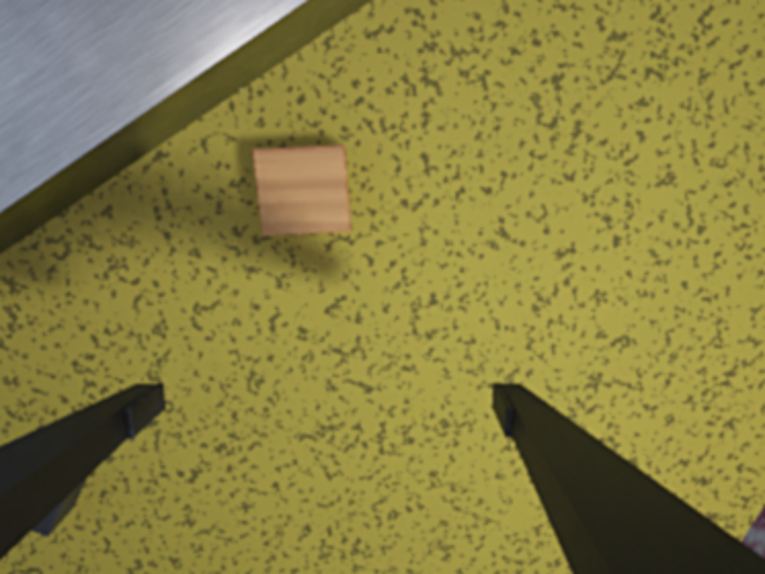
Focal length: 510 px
the surface at <427, 425> depth from viewpoint: 26.7cm.
the surface at <663, 70> vs the block near <302, 189> nearest fingers: The block near <302, 189>.
the surface at <606, 232> from fingertips, gripper axes: 12.0cm to the right, then 3.8cm up, then 11.1cm forward.
left or right from the jaws to the surface at <427, 425>: Right.
